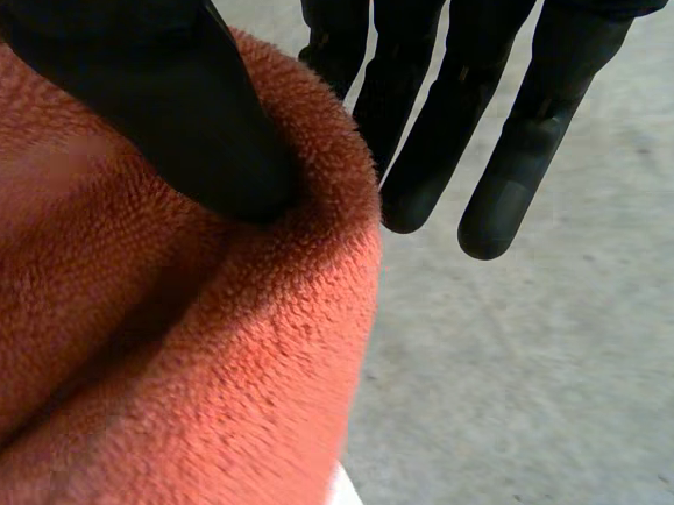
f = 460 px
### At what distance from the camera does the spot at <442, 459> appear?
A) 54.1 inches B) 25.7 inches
B)

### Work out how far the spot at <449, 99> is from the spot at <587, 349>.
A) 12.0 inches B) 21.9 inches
B)

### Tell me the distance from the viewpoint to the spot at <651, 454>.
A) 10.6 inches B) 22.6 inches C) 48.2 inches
B)

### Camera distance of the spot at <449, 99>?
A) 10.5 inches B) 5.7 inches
B)

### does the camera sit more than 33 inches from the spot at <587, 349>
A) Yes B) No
B)

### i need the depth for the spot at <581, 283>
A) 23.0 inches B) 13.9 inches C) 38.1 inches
A)

